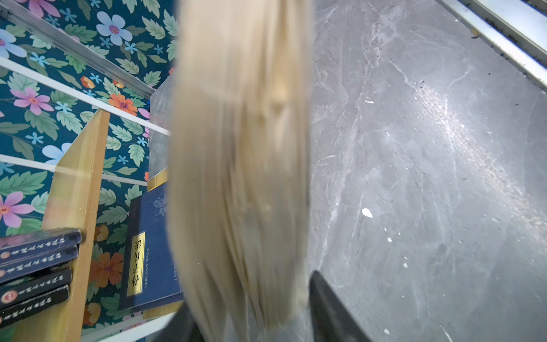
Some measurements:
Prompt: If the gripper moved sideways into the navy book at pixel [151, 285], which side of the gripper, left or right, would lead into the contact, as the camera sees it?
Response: left

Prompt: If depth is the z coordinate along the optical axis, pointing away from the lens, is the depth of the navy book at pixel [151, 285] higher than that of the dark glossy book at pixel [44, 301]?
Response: yes

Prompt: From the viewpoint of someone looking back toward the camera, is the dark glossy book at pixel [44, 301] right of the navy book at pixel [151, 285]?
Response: yes

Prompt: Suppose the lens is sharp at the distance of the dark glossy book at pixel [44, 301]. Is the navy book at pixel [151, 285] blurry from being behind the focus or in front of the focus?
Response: behind the focus

